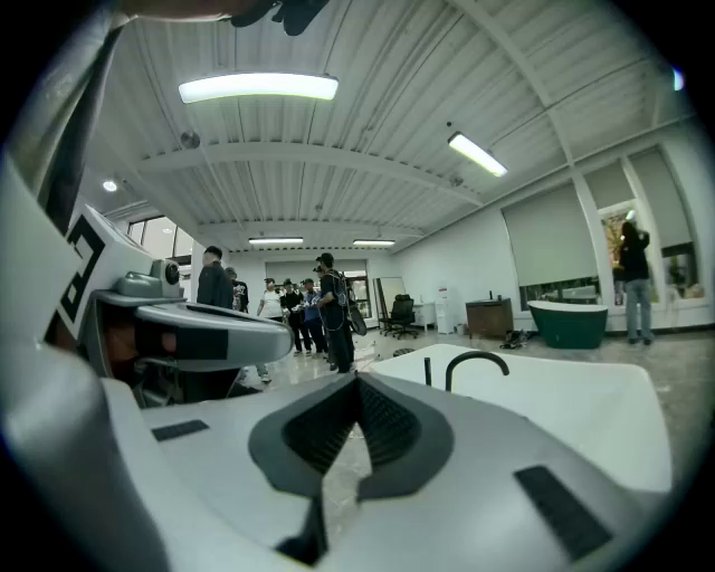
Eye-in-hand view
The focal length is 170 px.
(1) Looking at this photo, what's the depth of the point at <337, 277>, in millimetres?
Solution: 2142 millimetres from the camera.
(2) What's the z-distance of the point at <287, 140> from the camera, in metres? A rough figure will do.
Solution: The point at <287, 140> sits about 1.45 metres away.
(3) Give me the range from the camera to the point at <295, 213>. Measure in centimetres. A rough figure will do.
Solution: Roughly 310 centimetres.
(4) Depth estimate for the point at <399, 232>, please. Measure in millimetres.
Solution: Around 4204 millimetres.
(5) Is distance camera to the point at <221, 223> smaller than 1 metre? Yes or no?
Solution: no
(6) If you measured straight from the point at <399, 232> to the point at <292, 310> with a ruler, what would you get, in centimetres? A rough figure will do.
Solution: Looks like 321 centimetres.
